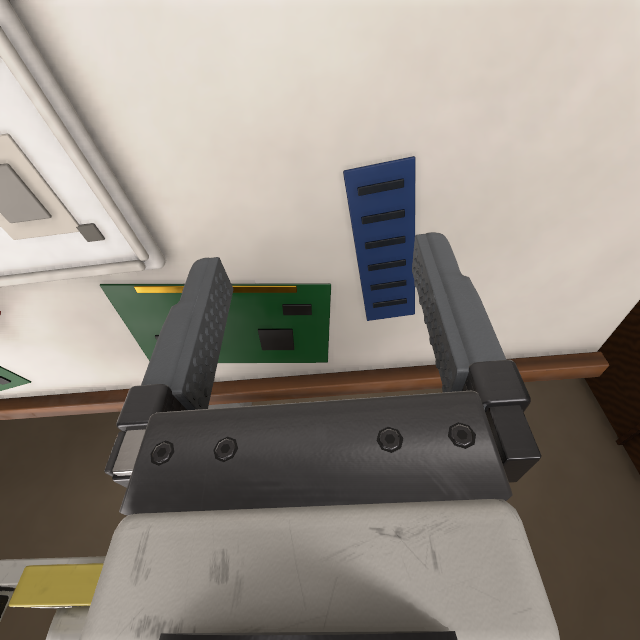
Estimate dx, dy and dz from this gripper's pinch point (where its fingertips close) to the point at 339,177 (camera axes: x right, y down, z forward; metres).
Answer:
(0.018, -0.101, 0.170)

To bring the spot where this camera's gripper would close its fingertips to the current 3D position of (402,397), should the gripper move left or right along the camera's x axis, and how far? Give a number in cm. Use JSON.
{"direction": "right", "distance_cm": 1.7}

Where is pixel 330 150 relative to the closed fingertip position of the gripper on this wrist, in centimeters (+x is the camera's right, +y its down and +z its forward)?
(0.9, -11.6, 15.3)

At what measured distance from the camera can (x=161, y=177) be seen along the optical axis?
297 mm

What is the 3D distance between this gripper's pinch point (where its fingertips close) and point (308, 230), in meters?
0.221

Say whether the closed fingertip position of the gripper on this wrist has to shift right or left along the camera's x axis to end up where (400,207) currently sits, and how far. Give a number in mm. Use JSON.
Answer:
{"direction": "right", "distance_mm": 74}

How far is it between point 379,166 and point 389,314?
7.49 inches

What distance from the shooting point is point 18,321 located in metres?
0.439

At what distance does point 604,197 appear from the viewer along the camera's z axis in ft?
1.035

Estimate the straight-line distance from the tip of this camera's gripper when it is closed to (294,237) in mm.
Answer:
227

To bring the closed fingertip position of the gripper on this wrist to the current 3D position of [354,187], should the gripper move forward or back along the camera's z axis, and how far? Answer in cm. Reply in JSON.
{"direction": "forward", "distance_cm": 17.4}

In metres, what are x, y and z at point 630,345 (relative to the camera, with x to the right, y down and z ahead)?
(1.277, 0.105, 1.431)

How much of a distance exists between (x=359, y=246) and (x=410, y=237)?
5.1 cm

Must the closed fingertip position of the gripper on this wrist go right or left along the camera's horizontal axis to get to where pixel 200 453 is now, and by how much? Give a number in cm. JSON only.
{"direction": "left", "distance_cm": 2.2}

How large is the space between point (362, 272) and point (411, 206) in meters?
0.088

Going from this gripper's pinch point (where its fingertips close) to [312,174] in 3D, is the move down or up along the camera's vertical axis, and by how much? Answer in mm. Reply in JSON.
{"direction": "up", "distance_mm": 103}

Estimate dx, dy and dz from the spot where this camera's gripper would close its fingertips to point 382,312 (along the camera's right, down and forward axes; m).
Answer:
(0.078, 0.012, 0.300)

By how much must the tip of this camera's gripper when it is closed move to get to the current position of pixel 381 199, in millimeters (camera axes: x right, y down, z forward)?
(56, -87, 183)

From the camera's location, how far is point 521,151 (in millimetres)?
283

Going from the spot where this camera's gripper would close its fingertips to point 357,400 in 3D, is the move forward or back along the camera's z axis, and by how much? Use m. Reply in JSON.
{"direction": "back", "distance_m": 0.058}
